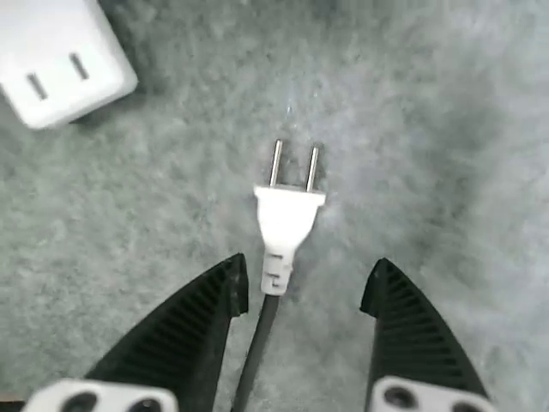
the loose white two-prong plug seen at [286, 217] distance to camera:
14.0 cm
estimated depth of the free white outlet socket seen at [60, 69]:
10.9 cm
direct distance the free white outlet socket seen at [60, 69]–the loose white two-prong plug seen at [286, 217]:
8.3 cm
the spot at [338, 365] camera distance:
17.2 cm
measured depth of the spot at [262, 111]:
13.6 cm
which farther the spot at [266, 79] or the spot at [111, 55]:
The spot at [266, 79]
more distant: the spot at [539, 281] or the spot at [88, 25]:
The spot at [539, 281]
depth to the spot at [521, 64]:
14.5 cm
